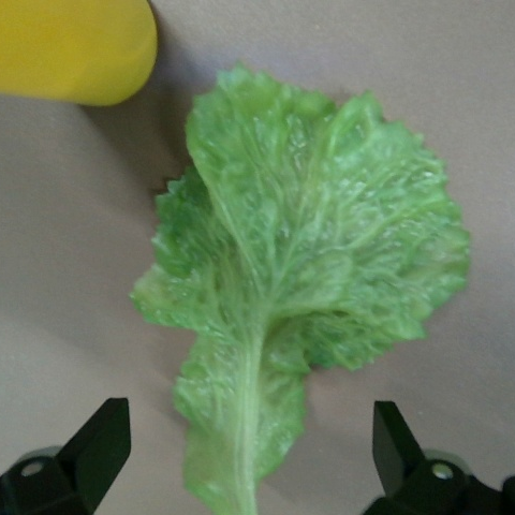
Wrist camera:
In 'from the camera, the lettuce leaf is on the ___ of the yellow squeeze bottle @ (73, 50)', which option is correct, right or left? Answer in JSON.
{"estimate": "right"}

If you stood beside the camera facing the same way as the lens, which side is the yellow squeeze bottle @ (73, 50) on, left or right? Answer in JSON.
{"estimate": "left"}

